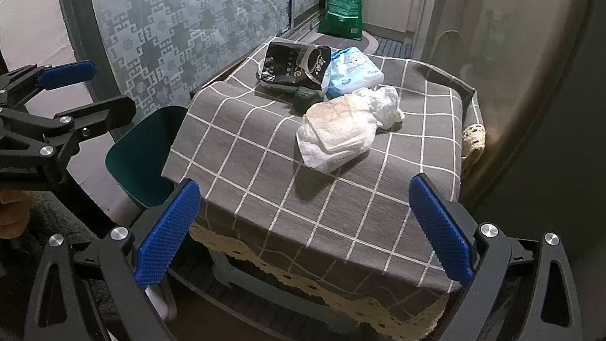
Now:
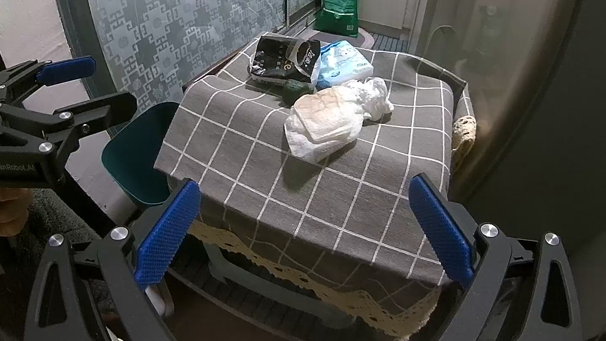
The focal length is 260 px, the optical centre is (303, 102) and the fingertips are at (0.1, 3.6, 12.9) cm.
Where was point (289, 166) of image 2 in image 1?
[301, 176]
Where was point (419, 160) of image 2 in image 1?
[431, 169]
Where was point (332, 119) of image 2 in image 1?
[345, 129]
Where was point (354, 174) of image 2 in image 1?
[367, 184]
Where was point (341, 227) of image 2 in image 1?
[354, 237]
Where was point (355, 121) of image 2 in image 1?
[368, 130]
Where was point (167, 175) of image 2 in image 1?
[174, 183]
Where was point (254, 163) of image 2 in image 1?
[266, 173]
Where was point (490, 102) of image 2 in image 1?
[498, 110]
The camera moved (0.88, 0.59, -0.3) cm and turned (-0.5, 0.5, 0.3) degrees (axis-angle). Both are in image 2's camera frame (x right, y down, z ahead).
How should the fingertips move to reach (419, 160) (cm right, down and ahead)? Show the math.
Same point in image 1: (431, 169)
Lens distortion: too large to triangulate
Depth by eye ≈ 19.9 cm
Right of the camera ≈ 9.8 cm
Down from the camera ≈ 4.9 cm
Offset = (right, down, depth) - fingertips = (9.8, 4.9, 19.9) - (0.1, 3.6, 12.9) = (9.7, 1.3, 7.0) cm
Is that point where the fingertips would close? no
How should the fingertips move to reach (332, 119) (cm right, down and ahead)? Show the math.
Same point in image 1: (345, 129)
Lens distortion: small
Corrected for the turn = (345, 129) rotated by (0.5, -0.5, -0.3) degrees = (343, 126)
Disparity in x = 343 - 332 = 11 px
Pixels from centre = 343 - 303 = 40 px
Depth = (focal length · move right - pixels from centre · move ahead) / disparity = (260 · 0.88 - 40 · (-0.3)) / 11 = (228.8 - (-12)) / 11 = 240.8 / 11 = 21.9 cm
Right of the camera = (x - centre x) · depth / focal length = (332 - 303) · 21.9 / 260 = 2.4 cm
Down from the camera = (y - centre y) · depth / focal length = (119 - 102) · 21.9 / 260 = 1.4 cm
Offset = (right, down, depth) - fingertips = (2.4, 1.4, 21.9) - (0.1, 3.6, 12.9) = (2.3, -2.2, 9.0) cm
Is that point where the fingertips would close? no
